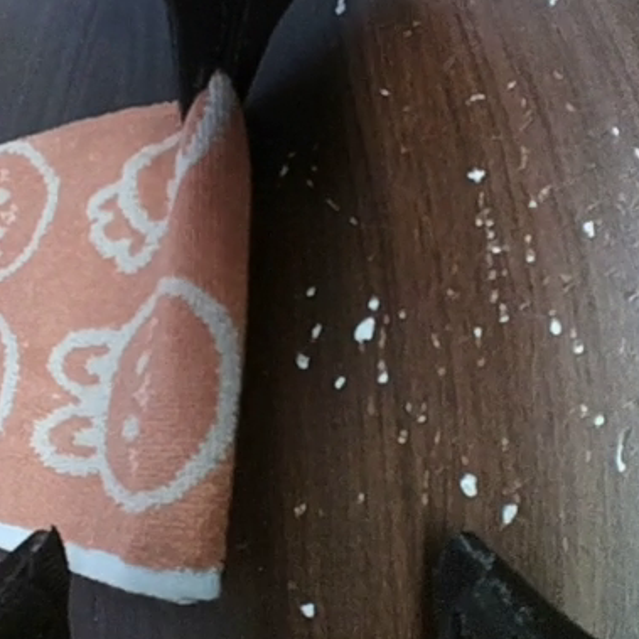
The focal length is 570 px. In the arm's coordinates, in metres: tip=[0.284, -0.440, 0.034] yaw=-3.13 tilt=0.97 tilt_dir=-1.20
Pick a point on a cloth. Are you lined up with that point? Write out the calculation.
Cloth: pixel (27, 307)
Where the gripper would land, going straight down: (295, 562)
Error right in the image ≈ -0.077 m
Error up in the image ≈ 0.066 m
Image right, in the arm's axes = (cos(yaw), sin(yaw)) = (cos(-3.13), sin(-3.13)) = (-1.000, -0.012)
Image up, in the arm's axes = (-sin(yaw), cos(yaw)) = (0.012, -1.000)
Move = error right × image right + error up × image up = -0.077 × (-1.000, -0.012) + 0.066 × (0.012, -1.000) = (0.078, -0.065) m
Target = tip + move = (0.284, -0.440) + (0.078, -0.065) = (0.362, -0.505) m
Distance to move = √(0.078² + (-0.065)²) = 0.102 m
Lined up (within 0.02 m)? 0.102 ≥ 0.02, so no
